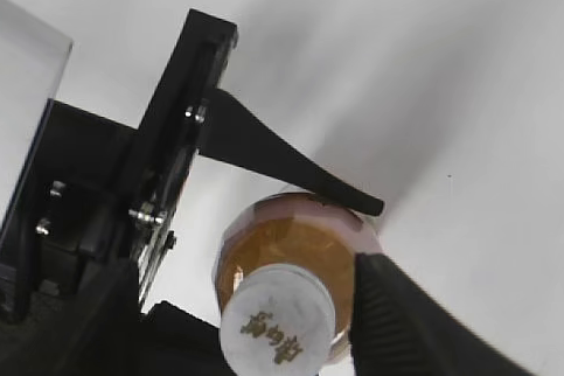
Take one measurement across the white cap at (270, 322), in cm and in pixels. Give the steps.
Actual size ≈ 2.9 cm
Edge pixels: (231, 297), (327, 358)
Size in the image = sqrt((327 - 231)^2 + (358 - 297)^2) = 114 px
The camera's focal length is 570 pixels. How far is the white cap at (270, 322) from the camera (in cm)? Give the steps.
Depth = focal length * actual size / size in the image = 570 * 2.9 / 114 = 14.5 cm
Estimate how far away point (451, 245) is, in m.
0.357
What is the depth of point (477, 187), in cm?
35.3
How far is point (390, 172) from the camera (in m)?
0.363
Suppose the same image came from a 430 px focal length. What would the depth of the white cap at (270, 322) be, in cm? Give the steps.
Depth = focal length * actual size / size in the image = 430 * 2.9 / 114 = 10.9 cm
